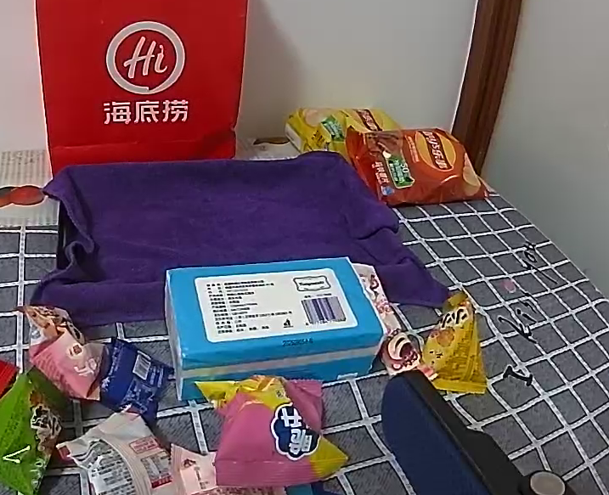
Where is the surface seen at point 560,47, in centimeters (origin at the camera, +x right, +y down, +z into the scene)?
(42.0, -29.4, 71.0)

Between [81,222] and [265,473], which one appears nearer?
[265,473]

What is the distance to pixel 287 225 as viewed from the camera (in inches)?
22.35

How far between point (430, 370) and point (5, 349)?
34.6 centimetres

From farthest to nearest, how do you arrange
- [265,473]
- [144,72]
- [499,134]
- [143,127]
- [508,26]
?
[499,134], [508,26], [143,127], [144,72], [265,473]

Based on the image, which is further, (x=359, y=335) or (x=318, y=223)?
(x=318, y=223)

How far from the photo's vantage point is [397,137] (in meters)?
0.65

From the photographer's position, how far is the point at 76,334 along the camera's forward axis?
13.72 inches

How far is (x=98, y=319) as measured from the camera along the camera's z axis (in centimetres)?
40.2

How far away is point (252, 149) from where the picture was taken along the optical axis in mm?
713

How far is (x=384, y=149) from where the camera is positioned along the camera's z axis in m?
0.64

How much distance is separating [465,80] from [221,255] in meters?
0.60

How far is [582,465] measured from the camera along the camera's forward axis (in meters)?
0.37

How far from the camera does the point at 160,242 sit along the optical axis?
0.50 metres

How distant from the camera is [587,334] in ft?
1.67

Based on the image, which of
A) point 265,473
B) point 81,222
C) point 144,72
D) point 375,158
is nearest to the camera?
point 265,473

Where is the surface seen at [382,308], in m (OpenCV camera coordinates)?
(0.068, 0.052, 0.445)

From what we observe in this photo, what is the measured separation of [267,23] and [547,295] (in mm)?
493

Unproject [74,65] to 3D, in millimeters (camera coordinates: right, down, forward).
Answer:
(-233, -191, 482)

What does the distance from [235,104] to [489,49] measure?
0.49 meters

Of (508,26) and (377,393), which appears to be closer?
(377,393)

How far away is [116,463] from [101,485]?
0.02 meters

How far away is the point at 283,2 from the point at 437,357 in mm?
495
